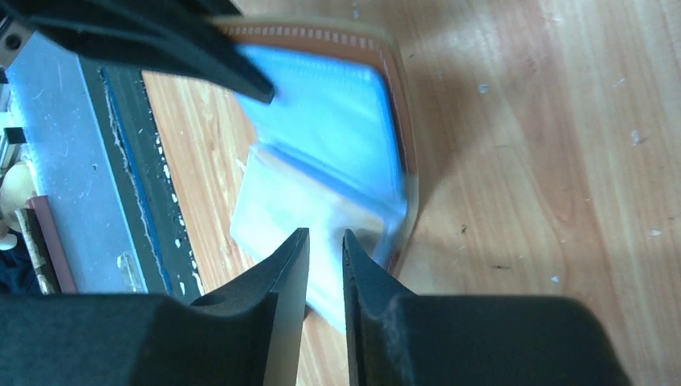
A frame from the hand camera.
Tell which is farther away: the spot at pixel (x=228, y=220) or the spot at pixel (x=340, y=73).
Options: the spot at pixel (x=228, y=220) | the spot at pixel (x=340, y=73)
the spot at pixel (x=228, y=220)
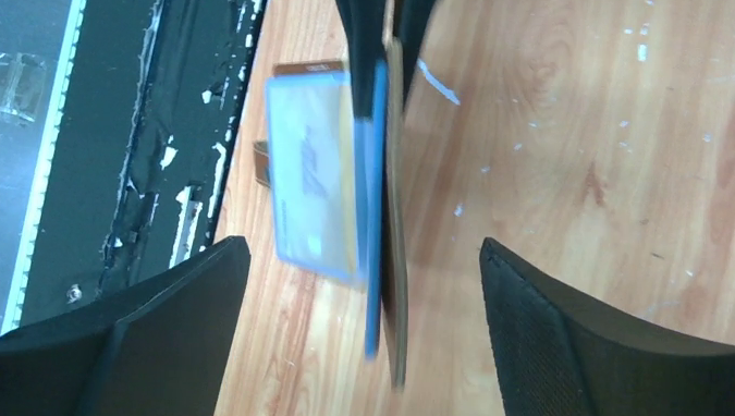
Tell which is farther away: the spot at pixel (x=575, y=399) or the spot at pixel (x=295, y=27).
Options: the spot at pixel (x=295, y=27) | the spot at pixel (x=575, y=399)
the spot at pixel (x=295, y=27)
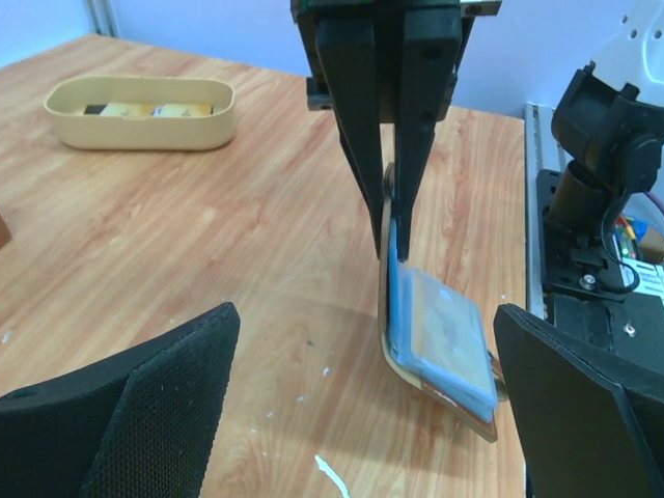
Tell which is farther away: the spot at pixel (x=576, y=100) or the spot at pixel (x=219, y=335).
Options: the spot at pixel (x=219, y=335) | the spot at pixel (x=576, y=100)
the spot at pixel (x=576, y=100)
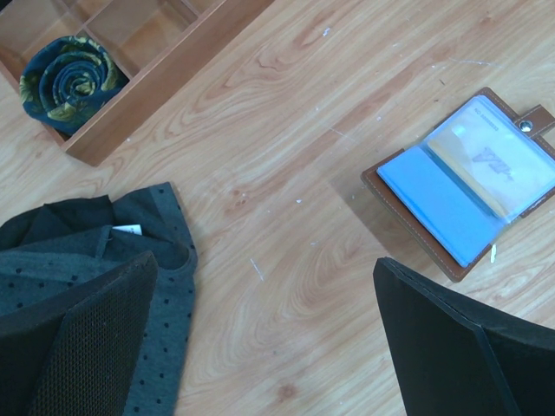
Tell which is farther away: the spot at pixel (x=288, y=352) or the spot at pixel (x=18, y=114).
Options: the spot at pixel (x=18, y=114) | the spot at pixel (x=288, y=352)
the spot at pixel (x=18, y=114)
